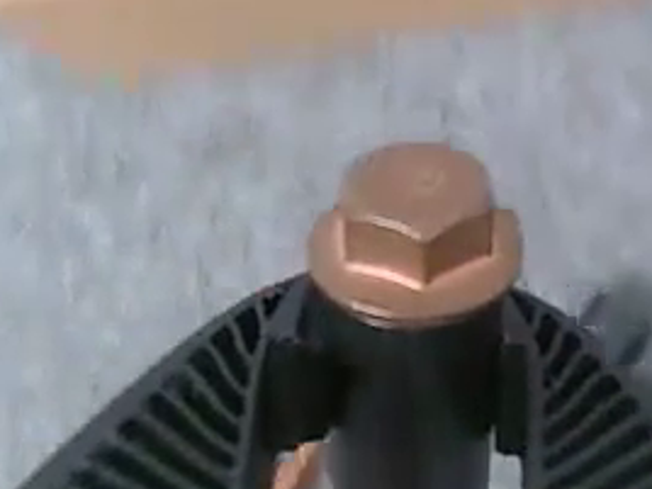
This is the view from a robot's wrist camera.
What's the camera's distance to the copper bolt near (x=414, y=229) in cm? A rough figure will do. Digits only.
10
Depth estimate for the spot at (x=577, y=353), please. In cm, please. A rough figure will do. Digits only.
11
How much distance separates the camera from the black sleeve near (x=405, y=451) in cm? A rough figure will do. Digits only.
12
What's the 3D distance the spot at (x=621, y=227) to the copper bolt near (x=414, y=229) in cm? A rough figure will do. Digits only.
19
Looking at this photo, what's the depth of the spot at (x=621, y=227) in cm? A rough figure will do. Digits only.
28
